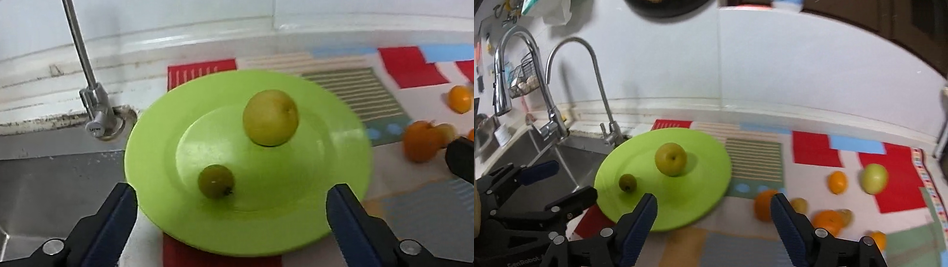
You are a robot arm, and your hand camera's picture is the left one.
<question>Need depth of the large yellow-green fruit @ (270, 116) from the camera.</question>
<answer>26.3 cm</answer>
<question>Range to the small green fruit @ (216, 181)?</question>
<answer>21.8 cm</answer>
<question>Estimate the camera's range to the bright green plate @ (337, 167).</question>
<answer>24.0 cm</answer>
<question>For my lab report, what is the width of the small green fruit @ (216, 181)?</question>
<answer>2.8 cm</answer>
